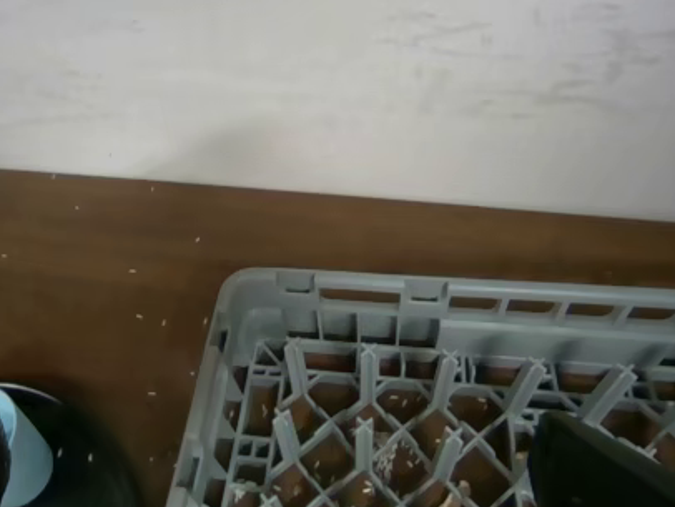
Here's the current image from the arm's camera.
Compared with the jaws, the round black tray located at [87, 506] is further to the left in the image.
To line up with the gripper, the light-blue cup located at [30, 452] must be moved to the right in this image.
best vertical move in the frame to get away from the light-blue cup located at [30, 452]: up
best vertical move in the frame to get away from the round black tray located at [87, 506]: up
